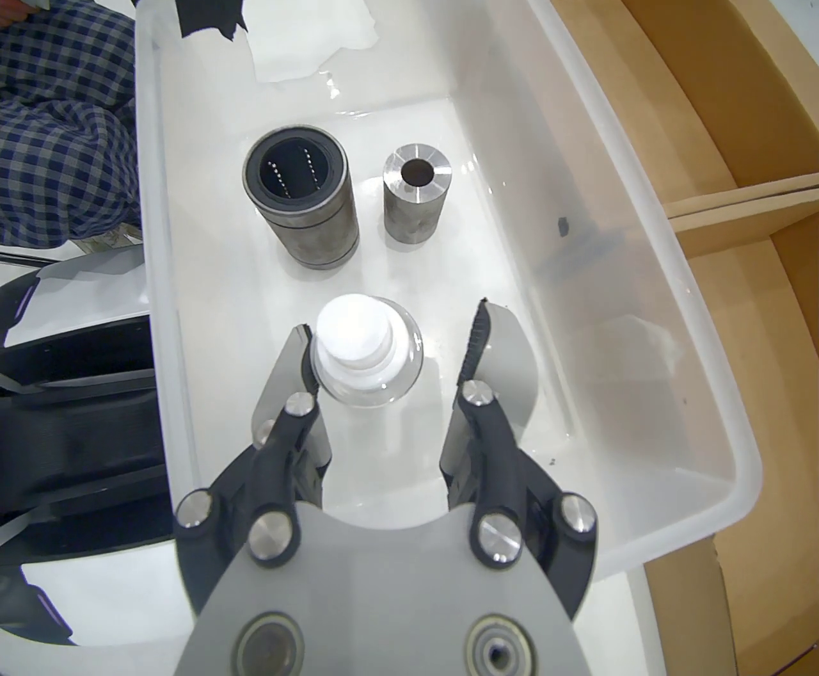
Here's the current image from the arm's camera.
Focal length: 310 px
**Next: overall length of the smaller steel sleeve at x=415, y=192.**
Around 0.059 m, longest side.

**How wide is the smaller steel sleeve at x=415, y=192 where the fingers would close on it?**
I'd estimate 0.036 m.

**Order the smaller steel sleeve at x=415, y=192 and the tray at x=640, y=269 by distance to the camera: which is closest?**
Looks like the tray.

